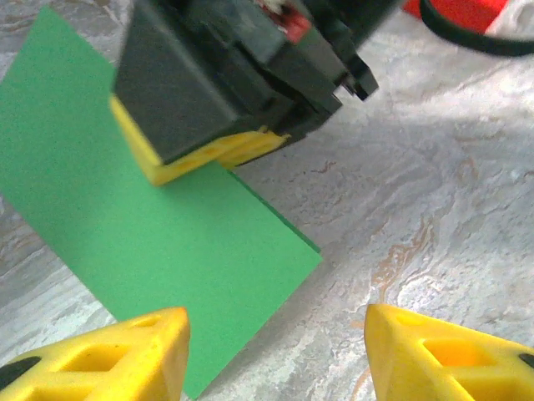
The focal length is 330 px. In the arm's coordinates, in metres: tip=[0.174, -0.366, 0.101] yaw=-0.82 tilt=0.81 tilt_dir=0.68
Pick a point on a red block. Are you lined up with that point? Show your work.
Red block: pixel (476, 16)
Where the gripper would land, going straight down: (267, 324)
Gap right in the picture ≈ 0.136 m
Gap up in the picture ≈ 0.189 m
Picture right, in the arm's axes = (cos(yaw), sin(yaw)) = (cos(-0.82), sin(-0.82)) = (0.682, -0.731)
Picture up, in the arm's axes = (-sin(yaw), cos(yaw)) = (0.731, 0.682)
Move = gap right * picture right + gap up * picture up = 0.136 * (0.682, -0.731) + 0.189 * (0.731, 0.682) = (0.231, 0.029) m
Target = tip + move = (0.174, -0.366) + (0.231, 0.029) = (0.405, -0.337) m
Length of the move = sqrt(0.231^2 + 0.029^2) = 0.233 m
Lined up (within 0.02 m)? 0.233 >= 0.02, so no
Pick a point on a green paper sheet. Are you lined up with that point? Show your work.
Green paper sheet: pixel (193, 242)
Where the gripper would land, going straight down: (267, 324)
Gap right in the picture ≈ -0.033 m
Gap up in the picture ≈ 0.034 m
Picture right, in the arm's axes = (cos(yaw), sin(yaw)) = (cos(-0.82), sin(-0.82)) = (0.682, -0.731)
Picture up, in the arm's axes = (-sin(yaw), cos(yaw)) = (0.731, 0.682)
Move = gap right * picture right + gap up * picture up = -0.033 * (0.682, -0.731) + 0.034 * (0.731, 0.682) = (0.002, 0.047) m
Target = tip + move = (0.174, -0.366) + (0.002, 0.047) = (0.176, -0.319) m
Length of the move = sqrt(0.002^2 + 0.047^2) = 0.047 m
Lined up (within 0.02 m)? 0.047 >= 0.02, so no
